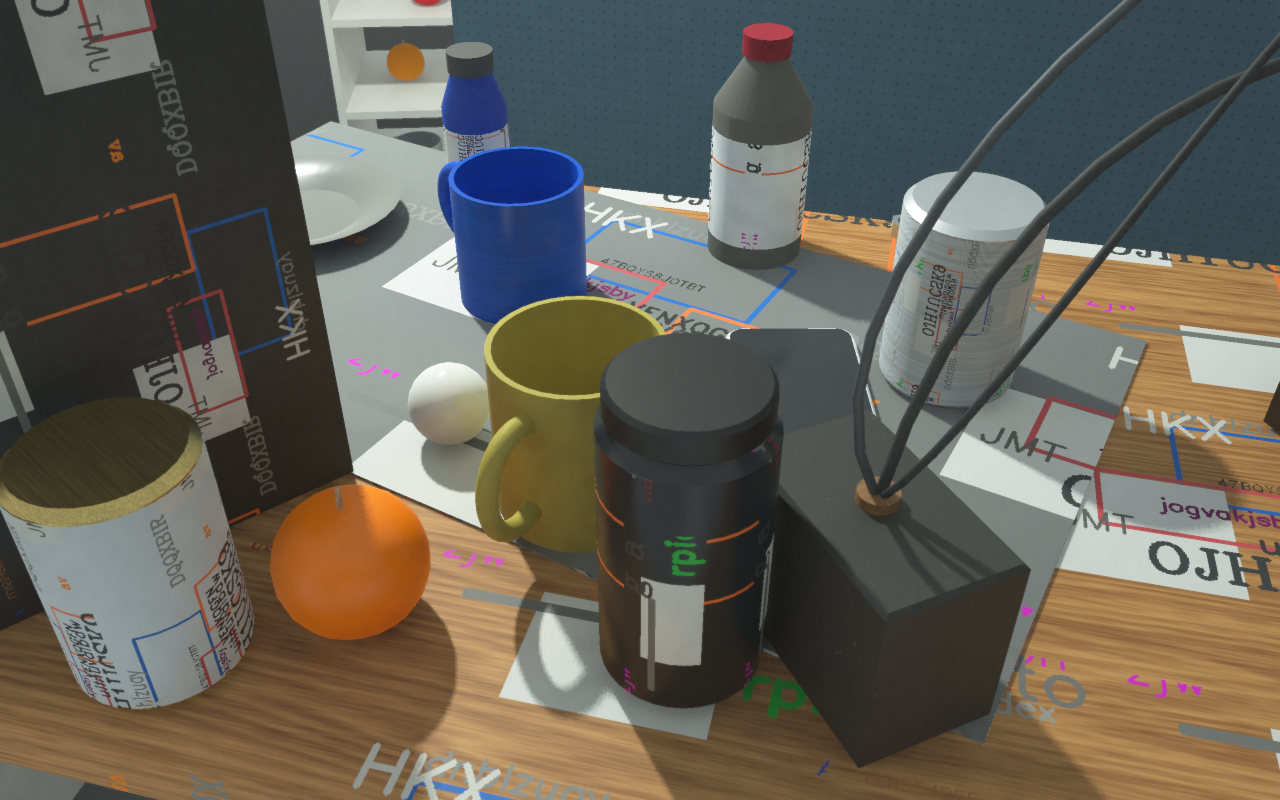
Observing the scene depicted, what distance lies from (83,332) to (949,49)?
79.9 cm

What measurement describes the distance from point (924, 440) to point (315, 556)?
12.58 inches

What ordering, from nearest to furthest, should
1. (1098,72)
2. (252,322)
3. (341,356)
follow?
(252,322)
(341,356)
(1098,72)

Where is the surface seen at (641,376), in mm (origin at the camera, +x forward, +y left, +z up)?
(410, -1, 8)

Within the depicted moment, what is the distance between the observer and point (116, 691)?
1.510 ft

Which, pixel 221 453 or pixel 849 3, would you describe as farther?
pixel 849 3

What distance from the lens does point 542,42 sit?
1111 mm

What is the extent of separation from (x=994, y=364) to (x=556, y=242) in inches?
10.05

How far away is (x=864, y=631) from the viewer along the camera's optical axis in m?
0.41

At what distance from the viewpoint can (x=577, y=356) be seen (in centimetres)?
57.3

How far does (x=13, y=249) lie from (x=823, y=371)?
402mm

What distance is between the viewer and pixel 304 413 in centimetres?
55.2

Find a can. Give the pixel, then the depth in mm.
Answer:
[129, 550], 420 mm

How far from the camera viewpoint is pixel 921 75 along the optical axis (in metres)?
1.04

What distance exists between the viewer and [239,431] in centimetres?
53.3

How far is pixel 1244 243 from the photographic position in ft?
3.47

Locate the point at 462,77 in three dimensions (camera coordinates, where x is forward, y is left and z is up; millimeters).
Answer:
(734, 113, 205)

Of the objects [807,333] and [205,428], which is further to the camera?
[807,333]

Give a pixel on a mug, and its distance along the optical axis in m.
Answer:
(547, 422), 0.499 m
